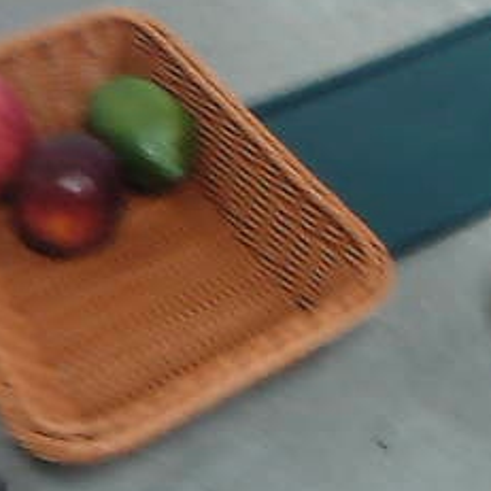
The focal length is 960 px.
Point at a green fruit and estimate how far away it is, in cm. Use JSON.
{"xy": [137, 117], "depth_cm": 54.8}
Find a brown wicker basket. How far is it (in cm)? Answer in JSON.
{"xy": [236, 271], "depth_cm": 54.9}
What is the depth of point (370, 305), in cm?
47.3
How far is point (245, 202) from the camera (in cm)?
55.6
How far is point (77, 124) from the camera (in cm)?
62.3
